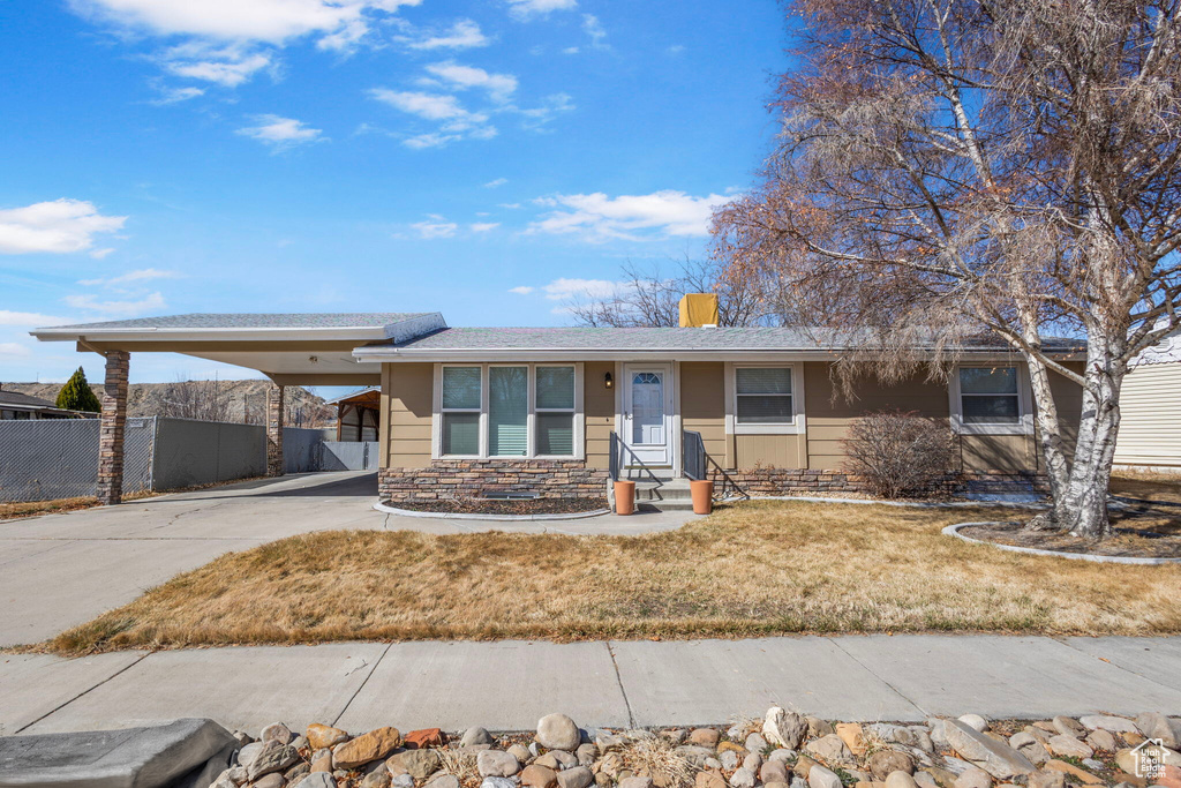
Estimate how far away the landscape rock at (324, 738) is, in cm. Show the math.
Opposite edges: (306, 737), (346, 731)
Physical size ~ 19.8 cm
Size in the image = sqrt((346 - 306)**2 + (737 - 731)**2) = 40 px
Focal length ~ 660 px
Distance = focal length * physical size / size in the image = 660 * 19.8 / 40 = 326.7 cm
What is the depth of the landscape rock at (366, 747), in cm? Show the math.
Opposite edges: (332, 761), (400, 735)
Physical size ~ 33.5 cm
Size in the image = sqrt((400 - 332)**2 + (761 - 735)**2) = 73 px
Distance = focal length * physical size / size in the image = 660 * 33.5 / 73 = 302.9 cm
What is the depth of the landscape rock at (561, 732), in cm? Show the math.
Opposite edges: (536, 732), (580, 732)
Physical size ~ 20.8 cm
Size in the image = 580 - 536 = 44 px
Distance = focal length * physical size / size in the image = 660 * 20.8 / 44 = 312.0 cm
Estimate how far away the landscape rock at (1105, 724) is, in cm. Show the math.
Opposite edges: (1079, 720), (1137, 726)
Physical size ~ 29.3 cm
Size in the image = sqrt((1137 - 1079)**2 + (726 - 720)**2) = 58 px
Distance = focal length * physical size / size in the image = 660 * 29.3 / 58 = 333.4 cm
